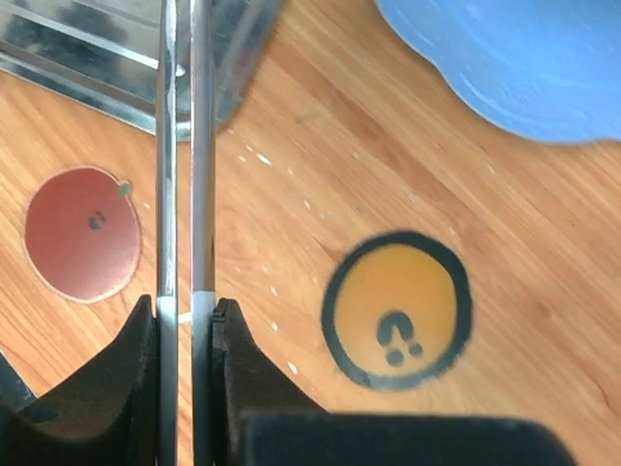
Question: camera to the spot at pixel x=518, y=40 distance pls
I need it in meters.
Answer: 0.330 m

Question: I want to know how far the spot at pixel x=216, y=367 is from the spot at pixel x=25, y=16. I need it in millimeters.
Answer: 353 mm

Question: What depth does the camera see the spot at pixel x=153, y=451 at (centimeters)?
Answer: 8.1 cm

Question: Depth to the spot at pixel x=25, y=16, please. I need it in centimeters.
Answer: 34.9 cm

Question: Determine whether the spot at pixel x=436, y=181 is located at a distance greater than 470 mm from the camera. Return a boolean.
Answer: false

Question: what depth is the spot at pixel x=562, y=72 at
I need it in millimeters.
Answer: 327 mm

